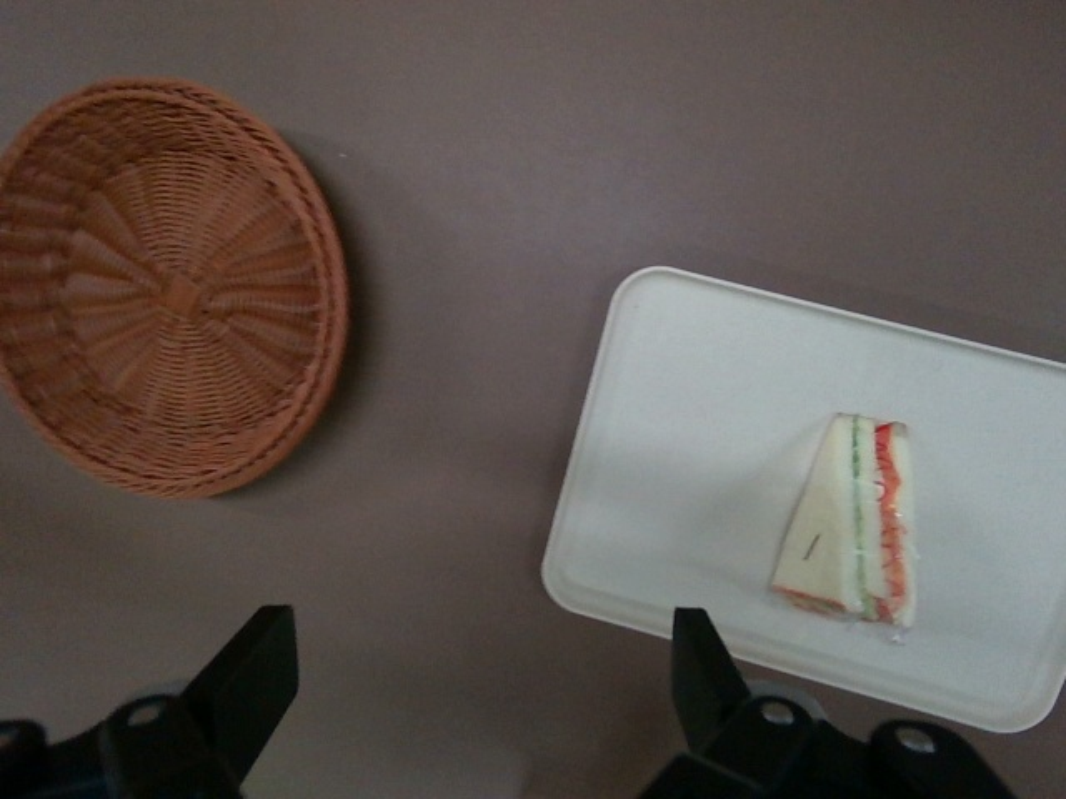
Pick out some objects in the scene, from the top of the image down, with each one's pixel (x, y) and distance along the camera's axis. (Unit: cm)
1. brown wicker basket: [174, 292]; 49.1 cm
2. white plastic tray: [710, 401]; 46.7 cm
3. wrapped sandwich: [848, 548]; 40.7 cm

